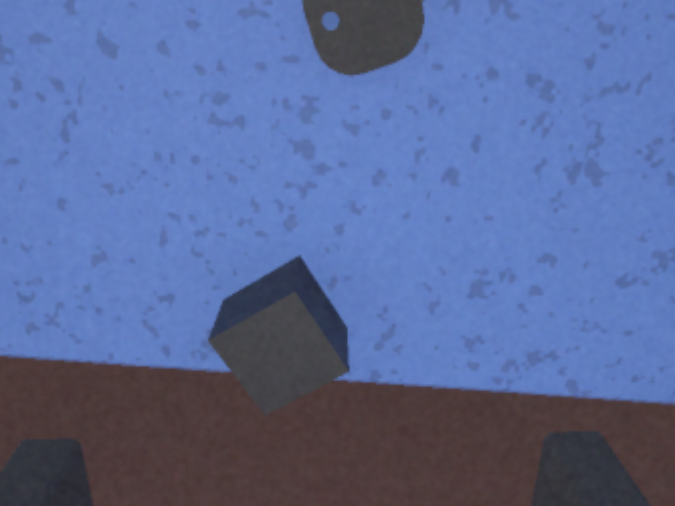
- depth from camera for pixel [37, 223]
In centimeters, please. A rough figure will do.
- roughly 18cm
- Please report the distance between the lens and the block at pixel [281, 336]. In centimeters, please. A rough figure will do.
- roughly 16cm
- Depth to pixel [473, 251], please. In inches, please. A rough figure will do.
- roughly 7in
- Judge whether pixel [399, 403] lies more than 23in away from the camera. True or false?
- true
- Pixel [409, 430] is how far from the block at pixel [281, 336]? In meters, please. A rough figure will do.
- roughly 0.62m
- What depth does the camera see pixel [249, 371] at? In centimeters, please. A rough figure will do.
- roughly 16cm
